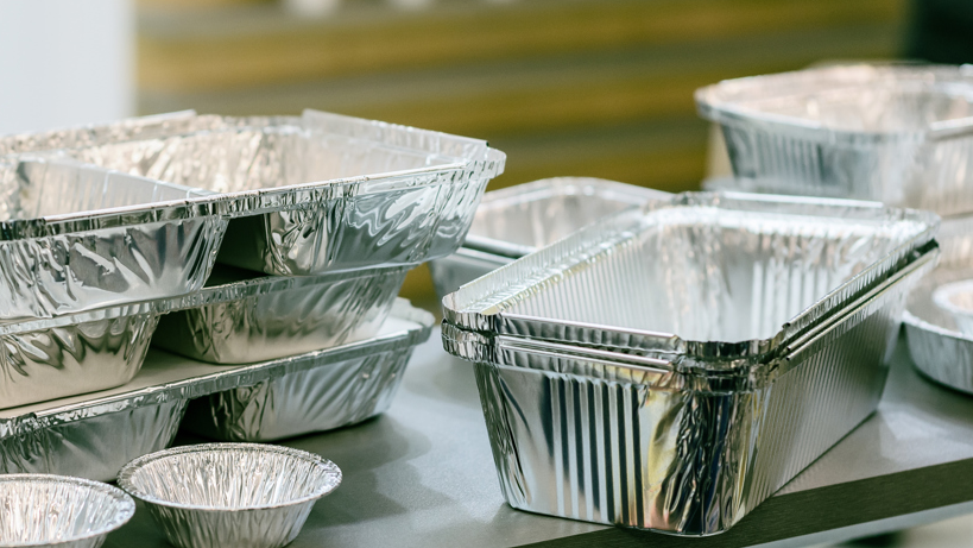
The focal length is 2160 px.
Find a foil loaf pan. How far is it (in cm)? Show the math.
Location: (686, 354)
Edge pixels: (486, 422), (935, 258)
Span in the image = sqrt((935 - 486)**2 + (422 - 258)**2) = 478 px
Real span ~ 18.2 cm
Distance = focal length * real span / span in the image = 2160 * 18.2 / 478 = 82.2 cm
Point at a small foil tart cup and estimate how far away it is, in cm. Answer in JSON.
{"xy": [21, 528], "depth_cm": 77.3}
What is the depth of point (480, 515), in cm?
82.3
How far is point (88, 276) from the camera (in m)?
0.781
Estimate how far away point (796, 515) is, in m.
0.846
